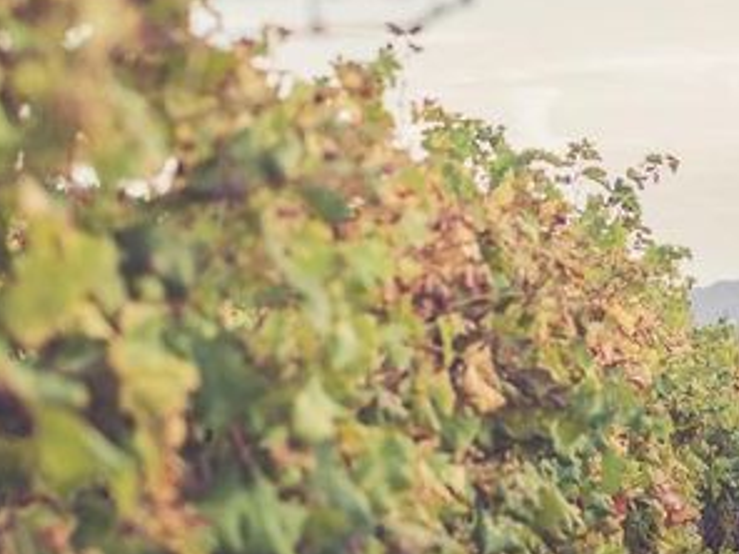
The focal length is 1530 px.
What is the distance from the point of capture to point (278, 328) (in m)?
2.73

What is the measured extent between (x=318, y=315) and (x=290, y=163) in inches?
10.4

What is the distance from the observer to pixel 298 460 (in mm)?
2564

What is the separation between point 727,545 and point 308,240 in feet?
33.2

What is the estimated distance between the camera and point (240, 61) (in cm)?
280

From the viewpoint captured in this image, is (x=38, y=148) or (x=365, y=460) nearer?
(x=38, y=148)

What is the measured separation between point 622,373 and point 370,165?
10.7 feet

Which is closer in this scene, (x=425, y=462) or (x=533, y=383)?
(x=425, y=462)

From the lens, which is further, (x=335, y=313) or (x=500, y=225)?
(x=500, y=225)

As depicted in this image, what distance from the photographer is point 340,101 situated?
3.35 metres

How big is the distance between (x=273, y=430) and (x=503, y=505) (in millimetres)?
1762

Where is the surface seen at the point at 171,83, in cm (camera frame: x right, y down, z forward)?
(-34, -33, 264)

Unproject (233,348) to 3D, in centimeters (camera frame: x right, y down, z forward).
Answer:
(-22, 12, 258)

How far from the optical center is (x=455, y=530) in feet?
13.4

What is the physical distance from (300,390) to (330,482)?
0.58 feet

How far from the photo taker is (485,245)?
14.6 ft

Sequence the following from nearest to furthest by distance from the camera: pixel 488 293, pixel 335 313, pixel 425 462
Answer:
pixel 335 313 < pixel 425 462 < pixel 488 293

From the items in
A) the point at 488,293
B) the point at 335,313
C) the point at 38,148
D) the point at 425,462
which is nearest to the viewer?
the point at 38,148

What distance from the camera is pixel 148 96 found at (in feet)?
8.74

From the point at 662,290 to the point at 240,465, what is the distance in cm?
837

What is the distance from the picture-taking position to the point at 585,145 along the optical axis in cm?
843

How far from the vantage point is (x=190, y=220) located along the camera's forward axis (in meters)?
2.65

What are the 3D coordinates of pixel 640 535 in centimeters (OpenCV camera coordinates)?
(136, 130, 766)
